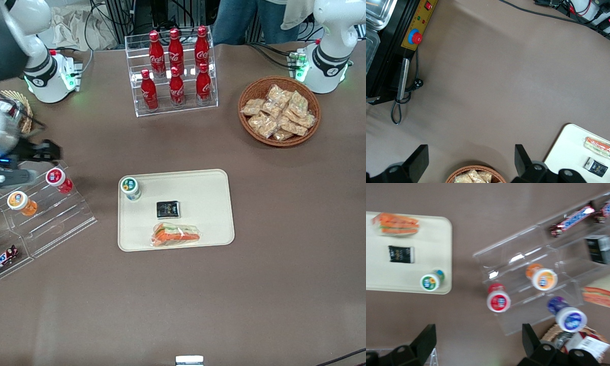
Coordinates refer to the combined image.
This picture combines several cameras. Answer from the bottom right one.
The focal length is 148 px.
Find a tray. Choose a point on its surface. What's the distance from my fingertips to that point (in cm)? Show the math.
Where the fingertips would meet: pixel (480, 325), depth ≈ 15.5 cm
Tray: pixel (438, 244), depth ≈ 49.8 cm
Ahead = object depth − fingertip depth = 49.8 − 15.5 = 34.3 cm
Right of the fingertips ≈ -16.5 cm
Down from the fingertips ≈ -15.6 cm
Distance = √(ahead² + right² + down²) = √(34.3² + (-16.5)² + (-15.6)²) = 41.1 cm
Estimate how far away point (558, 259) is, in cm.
51.1
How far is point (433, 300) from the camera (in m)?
0.550
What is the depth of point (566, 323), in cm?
32.1
